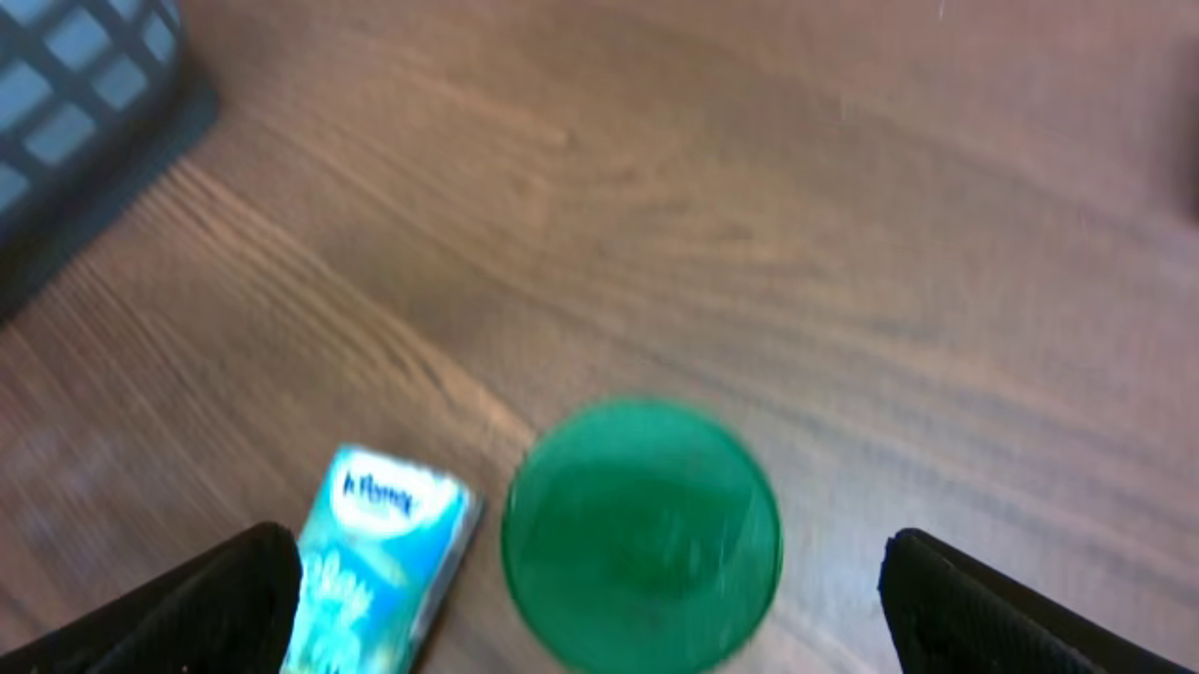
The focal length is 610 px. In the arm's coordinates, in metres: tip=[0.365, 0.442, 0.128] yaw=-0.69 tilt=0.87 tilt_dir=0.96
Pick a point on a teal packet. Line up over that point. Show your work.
Teal packet: at (394, 517)
Going straight down, the gripper lands at: (611, 574)
Gap right in the picture ≈ -0.075 m
Gap up in the picture ≈ 0.021 m
Picture right, in the arm's axes = (cos(yaw), sin(yaw)) = (cos(-0.69), sin(-0.69)) = (0.771, -0.637)
Picture up, in the arm's axes = (-sin(yaw), cos(yaw)) = (0.637, 0.771)
Move = gap right × picture right + gap up × picture up = -0.075 × (0.771, -0.637) + 0.021 × (0.637, 0.771) = (-0.044, 0.064) m
Target = tip + move = (0.365, 0.442) + (-0.044, 0.064) = (0.321, 0.506) m
Distance to move = √((-0.044)² + 0.064²) = 0.078 m
Lined up before the move (within 0.02 m)? 0.078 ≥ 0.02, so no
